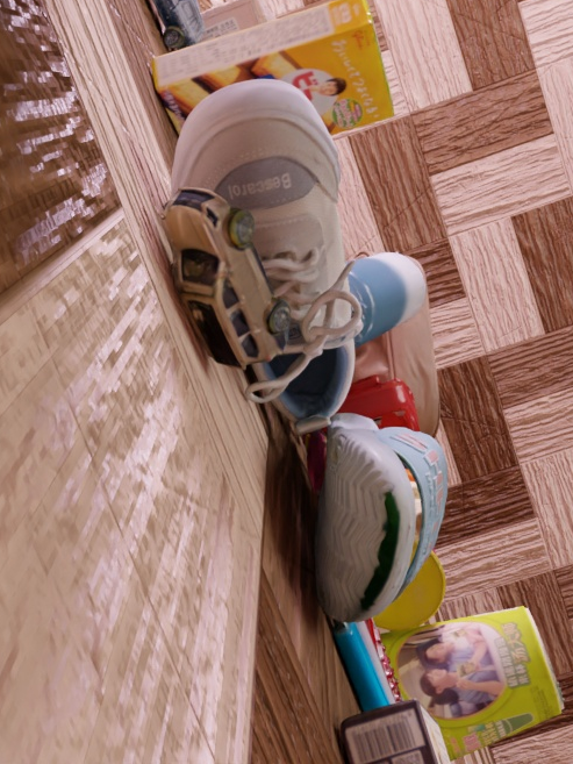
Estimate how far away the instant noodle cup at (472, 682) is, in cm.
79.1
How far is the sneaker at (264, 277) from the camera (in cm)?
57.5
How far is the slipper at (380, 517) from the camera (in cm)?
64.4
